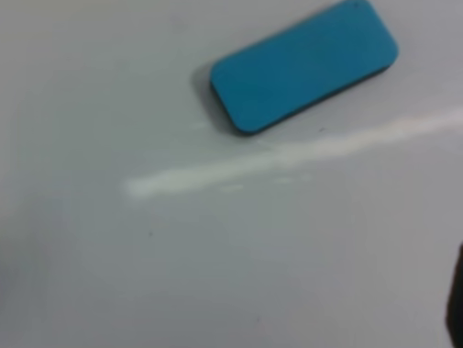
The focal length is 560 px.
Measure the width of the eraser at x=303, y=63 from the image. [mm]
Maybe 50 millimeters.
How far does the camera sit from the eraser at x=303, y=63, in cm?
Its depth is about 34.4 centimeters.
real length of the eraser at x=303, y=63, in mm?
Somewhere around 113 millimeters.
